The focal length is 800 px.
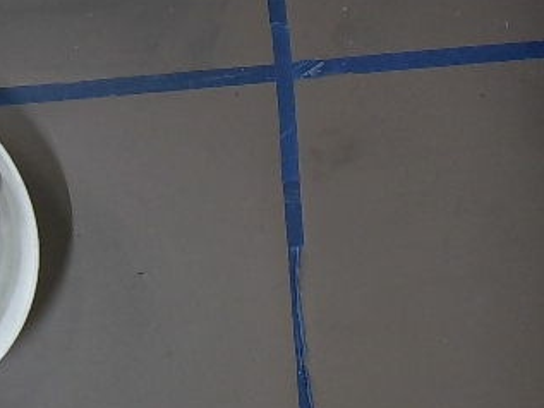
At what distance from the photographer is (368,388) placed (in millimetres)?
482

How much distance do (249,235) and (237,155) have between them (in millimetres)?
48

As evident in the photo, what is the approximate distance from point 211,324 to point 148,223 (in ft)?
0.23

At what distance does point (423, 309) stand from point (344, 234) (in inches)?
2.63

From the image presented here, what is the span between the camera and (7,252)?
0.45 meters

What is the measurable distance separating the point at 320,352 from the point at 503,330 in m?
0.11

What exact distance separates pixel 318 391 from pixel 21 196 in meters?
0.21

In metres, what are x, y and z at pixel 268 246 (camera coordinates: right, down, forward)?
(-0.002, 0.025, 0.468)

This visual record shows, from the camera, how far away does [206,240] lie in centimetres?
46.7

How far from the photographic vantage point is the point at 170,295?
0.47 metres

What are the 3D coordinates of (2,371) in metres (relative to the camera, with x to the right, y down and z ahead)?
(-0.161, 0.100, 0.475)

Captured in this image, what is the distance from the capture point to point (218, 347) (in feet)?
1.56

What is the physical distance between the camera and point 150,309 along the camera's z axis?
47.1 cm

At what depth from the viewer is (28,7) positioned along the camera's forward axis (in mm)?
446

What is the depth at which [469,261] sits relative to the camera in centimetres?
47.3

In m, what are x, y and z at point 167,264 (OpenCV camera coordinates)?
(-0.062, 0.036, 0.468)

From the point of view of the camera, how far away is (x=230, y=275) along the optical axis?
0.47 metres

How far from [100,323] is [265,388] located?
0.349ft
